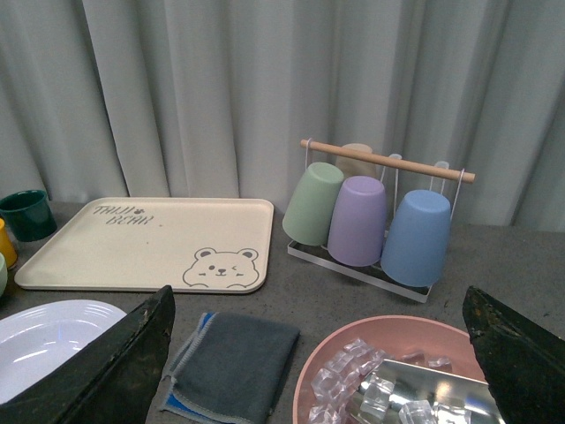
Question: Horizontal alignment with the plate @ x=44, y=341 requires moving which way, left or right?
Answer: left

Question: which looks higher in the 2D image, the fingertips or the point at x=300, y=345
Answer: the fingertips

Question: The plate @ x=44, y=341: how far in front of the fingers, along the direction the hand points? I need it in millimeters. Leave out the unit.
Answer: 208

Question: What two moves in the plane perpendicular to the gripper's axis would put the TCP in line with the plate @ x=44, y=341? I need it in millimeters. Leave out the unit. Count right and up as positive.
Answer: (-293, -268)

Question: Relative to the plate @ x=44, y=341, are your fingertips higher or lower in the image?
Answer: higher

